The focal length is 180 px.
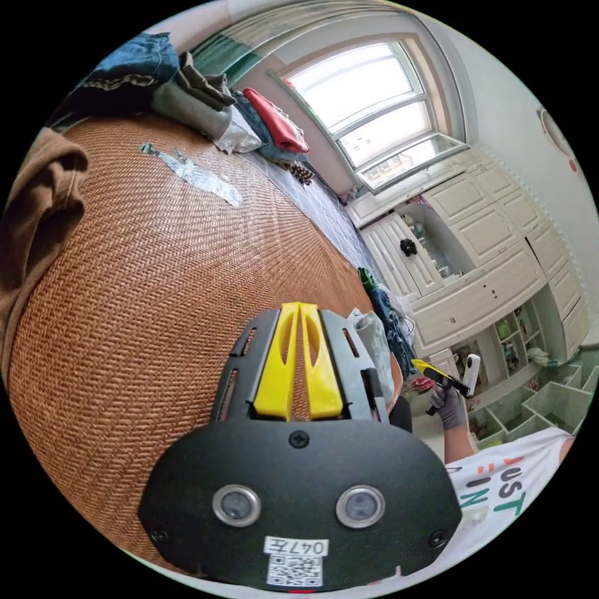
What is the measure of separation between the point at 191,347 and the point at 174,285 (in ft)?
0.221

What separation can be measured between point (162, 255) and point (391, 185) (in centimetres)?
282.2

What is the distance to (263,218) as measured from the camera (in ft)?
1.276

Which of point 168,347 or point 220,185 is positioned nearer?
point 168,347

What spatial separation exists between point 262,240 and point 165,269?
22.7 cm

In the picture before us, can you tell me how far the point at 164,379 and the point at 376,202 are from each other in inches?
107.89

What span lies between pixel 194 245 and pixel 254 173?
44.2 cm

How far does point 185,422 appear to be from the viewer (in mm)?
110

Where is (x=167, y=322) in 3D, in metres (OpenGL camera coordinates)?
(-0.127, -0.016, -0.136)

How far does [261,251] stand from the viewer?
1.069 feet

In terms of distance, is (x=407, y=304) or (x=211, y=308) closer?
(x=211, y=308)

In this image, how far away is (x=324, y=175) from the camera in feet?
6.655

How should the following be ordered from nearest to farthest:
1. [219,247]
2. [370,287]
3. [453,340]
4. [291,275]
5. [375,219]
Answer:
[219,247] < [291,275] < [370,287] < [453,340] < [375,219]

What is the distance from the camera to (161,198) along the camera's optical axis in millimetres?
166

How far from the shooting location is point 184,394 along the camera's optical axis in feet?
0.401

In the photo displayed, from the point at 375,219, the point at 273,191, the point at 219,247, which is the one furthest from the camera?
the point at 375,219

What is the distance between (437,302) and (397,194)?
59.94 inches

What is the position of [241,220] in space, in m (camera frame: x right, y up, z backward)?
(-0.120, 0.167, -0.310)

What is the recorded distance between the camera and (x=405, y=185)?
1.832m

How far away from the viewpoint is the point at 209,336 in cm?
17.1

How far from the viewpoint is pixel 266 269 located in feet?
1.031

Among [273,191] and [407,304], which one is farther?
[407,304]

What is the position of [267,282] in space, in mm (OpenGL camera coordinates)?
(-60, 40, -300)
